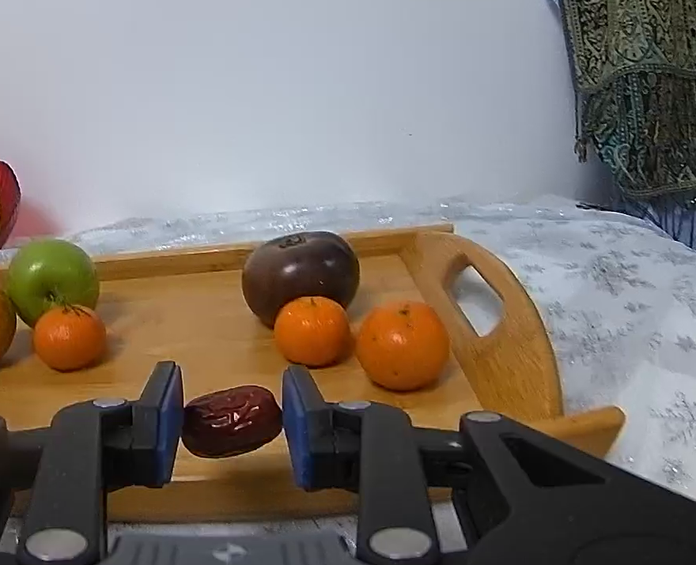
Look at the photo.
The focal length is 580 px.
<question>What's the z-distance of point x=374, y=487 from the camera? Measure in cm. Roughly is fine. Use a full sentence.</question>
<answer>The distance between the lens and point x=374, y=487 is 8 cm.</answer>
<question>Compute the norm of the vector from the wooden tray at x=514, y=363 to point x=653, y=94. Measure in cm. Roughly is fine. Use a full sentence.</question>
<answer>The estimated distance from point x=653, y=94 to the wooden tray at x=514, y=363 is 50 cm.</answer>
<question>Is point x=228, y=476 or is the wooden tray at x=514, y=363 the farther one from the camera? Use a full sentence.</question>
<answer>As for point x=228, y=476 and the wooden tray at x=514, y=363, the farther away is the wooden tray at x=514, y=363.</answer>
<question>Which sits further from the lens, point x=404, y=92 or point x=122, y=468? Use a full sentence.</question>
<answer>Seen from the camera, of point x=122, y=468 and point x=404, y=92 the further one is point x=404, y=92.</answer>
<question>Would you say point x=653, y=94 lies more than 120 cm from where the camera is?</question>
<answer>no</answer>
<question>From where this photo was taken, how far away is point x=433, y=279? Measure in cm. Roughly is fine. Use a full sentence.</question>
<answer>Looking through the camera, point x=433, y=279 is about 37 cm away.</answer>
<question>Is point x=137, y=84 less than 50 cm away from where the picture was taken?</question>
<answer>no</answer>
